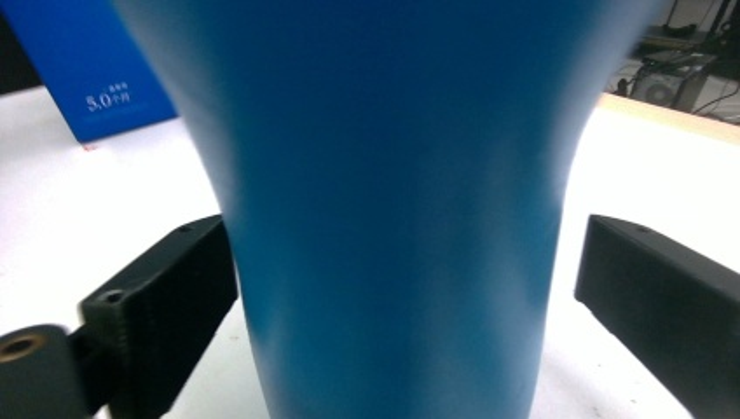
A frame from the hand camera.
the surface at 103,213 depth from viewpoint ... 236 mm
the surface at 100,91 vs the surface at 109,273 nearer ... The surface at 109,273
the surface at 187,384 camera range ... 145 mm
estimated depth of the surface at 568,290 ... 172 mm
